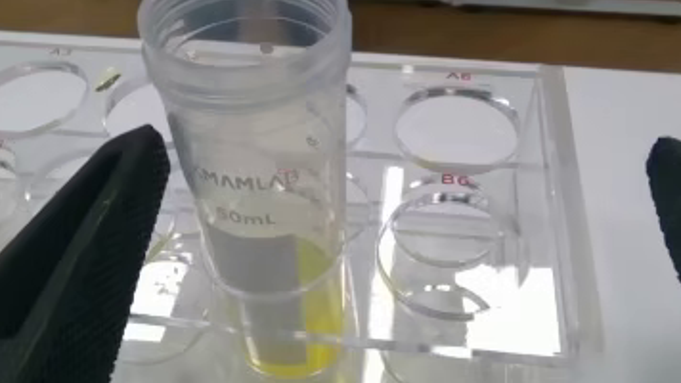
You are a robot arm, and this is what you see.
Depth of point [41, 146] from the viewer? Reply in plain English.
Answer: Maybe 0.169 metres.
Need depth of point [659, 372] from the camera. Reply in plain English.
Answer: Around 0.178 metres.
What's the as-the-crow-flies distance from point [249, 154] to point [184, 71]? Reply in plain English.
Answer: Somewhere around 0.017 metres.
